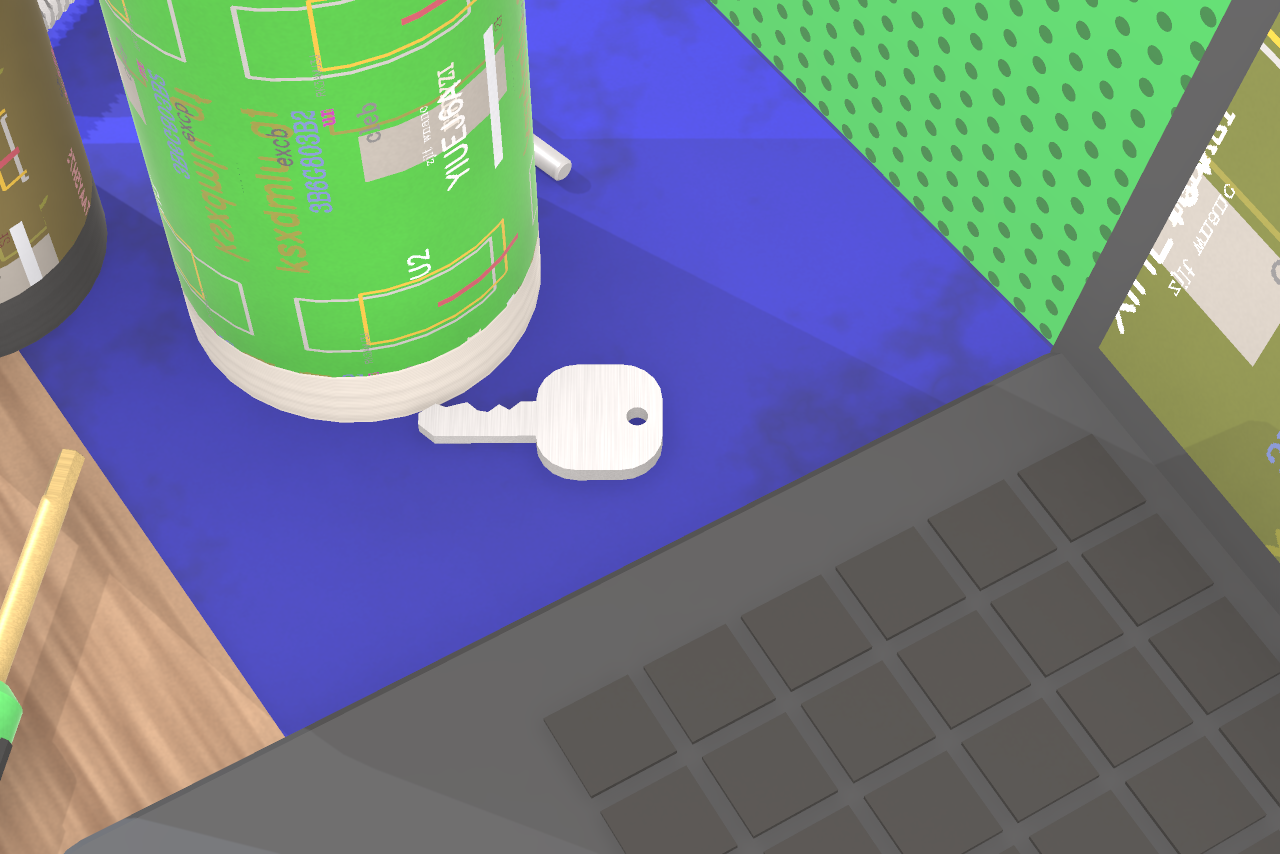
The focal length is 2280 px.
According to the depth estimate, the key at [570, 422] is forty-two centimetres from the camera.
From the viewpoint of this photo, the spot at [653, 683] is thirty-eight centimetres away.
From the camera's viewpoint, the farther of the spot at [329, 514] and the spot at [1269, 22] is the spot at [329, 514].
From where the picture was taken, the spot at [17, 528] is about forty-one centimetres away.
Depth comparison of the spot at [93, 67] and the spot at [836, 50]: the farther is the spot at [836, 50].
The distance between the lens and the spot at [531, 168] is forty-one centimetres.
